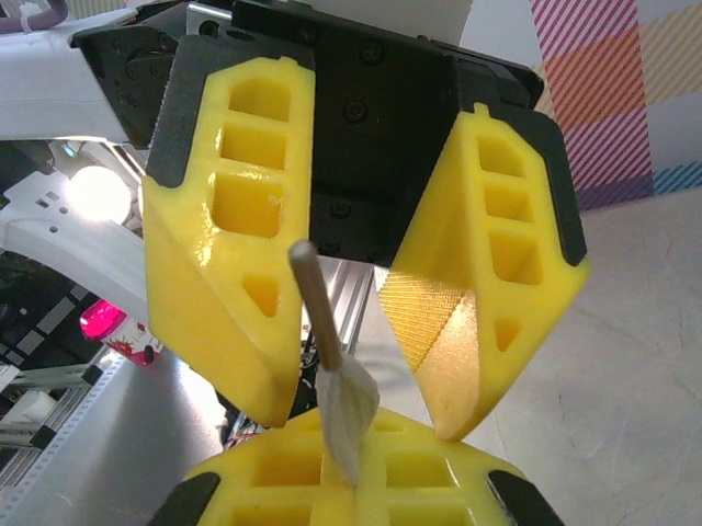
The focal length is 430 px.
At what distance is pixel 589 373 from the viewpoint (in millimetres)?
355

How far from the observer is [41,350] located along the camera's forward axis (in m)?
2.627

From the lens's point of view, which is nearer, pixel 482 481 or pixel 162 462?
pixel 482 481

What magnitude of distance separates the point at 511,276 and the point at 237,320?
55mm

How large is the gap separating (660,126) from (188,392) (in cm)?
67.5

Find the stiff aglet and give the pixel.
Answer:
(313,300)

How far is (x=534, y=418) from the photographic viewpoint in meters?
0.349

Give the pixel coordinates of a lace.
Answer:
(347,403)

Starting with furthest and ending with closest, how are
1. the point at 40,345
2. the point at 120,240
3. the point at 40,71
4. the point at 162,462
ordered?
the point at 40,345 > the point at 162,462 > the point at 120,240 > the point at 40,71

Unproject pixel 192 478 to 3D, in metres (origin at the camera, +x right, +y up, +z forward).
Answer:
(-0.022, -0.031, 0.063)

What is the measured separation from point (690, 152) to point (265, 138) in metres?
0.591

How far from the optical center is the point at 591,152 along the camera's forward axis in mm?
518

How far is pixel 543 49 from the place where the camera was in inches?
18.03

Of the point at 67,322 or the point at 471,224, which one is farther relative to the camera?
the point at 67,322

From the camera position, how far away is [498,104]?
9.8cm

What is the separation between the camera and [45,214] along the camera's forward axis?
1.106 ft

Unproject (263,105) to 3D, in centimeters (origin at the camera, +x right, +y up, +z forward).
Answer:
(-1.6, 3.1, 8.5)

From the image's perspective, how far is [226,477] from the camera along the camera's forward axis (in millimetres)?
63

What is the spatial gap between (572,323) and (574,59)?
28.3cm
